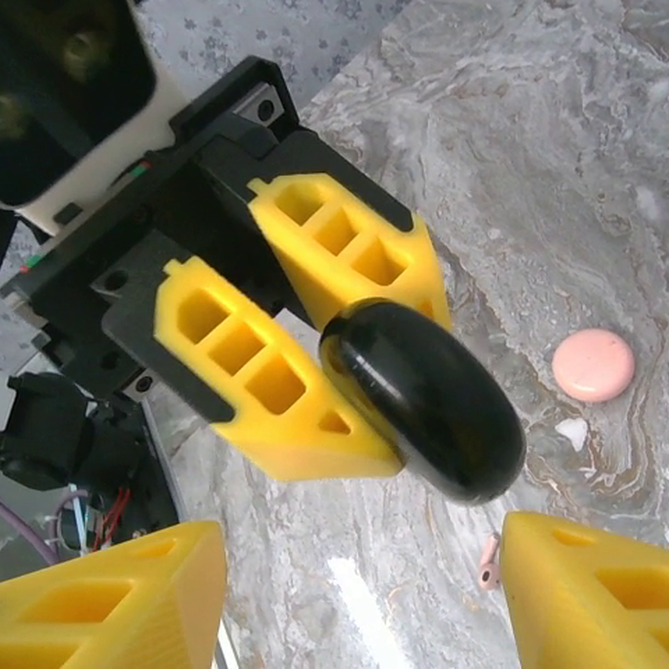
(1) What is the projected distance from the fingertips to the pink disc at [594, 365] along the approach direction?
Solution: 231 millimeters.
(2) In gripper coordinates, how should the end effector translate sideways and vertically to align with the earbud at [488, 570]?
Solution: 79 millimeters right, 201 millimeters down.
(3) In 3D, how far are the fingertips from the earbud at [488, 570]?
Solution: 271 millimeters.
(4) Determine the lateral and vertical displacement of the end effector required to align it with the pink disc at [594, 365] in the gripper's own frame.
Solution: 149 millimeters right, 96 millimeters down.
